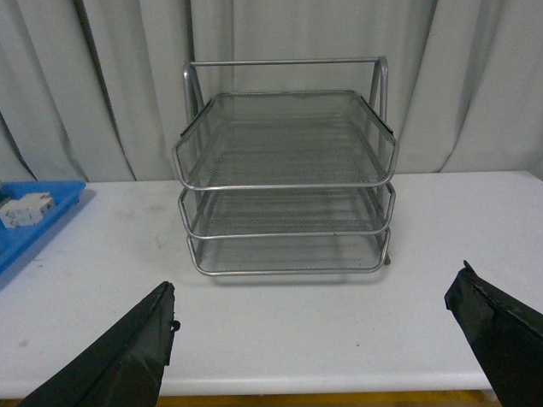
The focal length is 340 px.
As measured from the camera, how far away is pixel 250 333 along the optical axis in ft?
1.305

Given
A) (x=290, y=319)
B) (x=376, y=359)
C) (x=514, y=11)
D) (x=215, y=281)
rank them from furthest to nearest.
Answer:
(x=514, y=11) → (x=215, y=281) → (x=290, y=319) → (x=376, y=359)

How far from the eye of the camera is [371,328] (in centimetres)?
39.9

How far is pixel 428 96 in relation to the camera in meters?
0.635

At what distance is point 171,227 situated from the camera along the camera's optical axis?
58.9 centimetres

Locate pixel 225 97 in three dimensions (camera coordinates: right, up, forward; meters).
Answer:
(-0.086, 0.198, 0.635)

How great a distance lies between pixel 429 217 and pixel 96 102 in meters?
0.643

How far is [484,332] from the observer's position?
86 mm

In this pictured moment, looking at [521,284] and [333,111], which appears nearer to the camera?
[521,284]

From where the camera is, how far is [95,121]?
0.654 meters

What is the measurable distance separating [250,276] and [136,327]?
16.21 inches

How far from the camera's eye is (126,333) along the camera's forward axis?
7.6cm

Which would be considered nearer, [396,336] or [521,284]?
[396,336]

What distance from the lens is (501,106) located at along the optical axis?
631mm

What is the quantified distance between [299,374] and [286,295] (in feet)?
0.376

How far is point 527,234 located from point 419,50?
0.360 meters

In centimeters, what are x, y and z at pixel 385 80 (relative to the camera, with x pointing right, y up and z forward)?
(19.7, 21.2, 58.8)

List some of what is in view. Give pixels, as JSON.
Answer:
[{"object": "rack", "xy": [285, 186]}]
